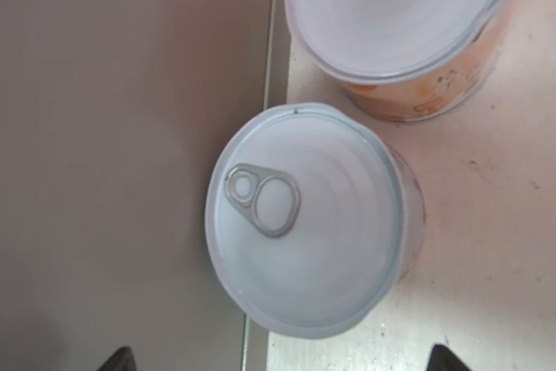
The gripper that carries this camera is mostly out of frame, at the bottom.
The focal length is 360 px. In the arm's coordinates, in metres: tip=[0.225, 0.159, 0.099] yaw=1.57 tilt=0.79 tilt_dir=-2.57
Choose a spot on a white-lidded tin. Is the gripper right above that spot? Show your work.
White-lidded tin: at (315, 209)
Spot straight below the gripper: (314, 336)
Offset right in the image ≈ 0.002 m
Offset up in the image ≈ 0.040 m
Image right, in the arm's axes = (cos(yaw), sin(yaw)) = (cos(1.57), sin(1.57)) = (0.001, 1.000)
Image up, in the arm's axes = (-sin(yaw), cos(yaw)) = (-1.000, 0.001)
Move = offset right × image right + offset up × image up = 0.002 × (0.001, 1.000) + 0.040 × (-1.000, 0.001) = (-0.040, 0.002) m
New position = tip + move = (0.225, 0.159) + (-0.040, 0.002) = (0.185, 0.161) m
Distance to move = √((-0.040)² + 0.002²) = 0.040 m
Lined up (within 0.02 m)? 0.040 ≥ 0.02, so no
